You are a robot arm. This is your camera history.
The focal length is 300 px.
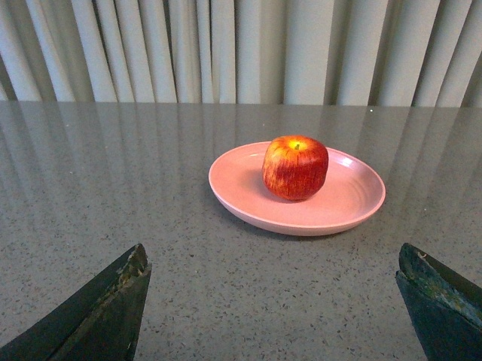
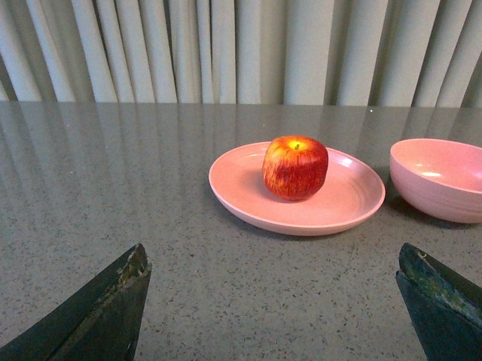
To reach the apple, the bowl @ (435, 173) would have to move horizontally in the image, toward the left.
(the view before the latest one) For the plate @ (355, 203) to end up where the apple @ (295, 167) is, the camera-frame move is 7.1 cm to the left, 3.8 cm up and 3.1 cm back.
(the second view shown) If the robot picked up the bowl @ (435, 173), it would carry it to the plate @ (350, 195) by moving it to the left in the frame.
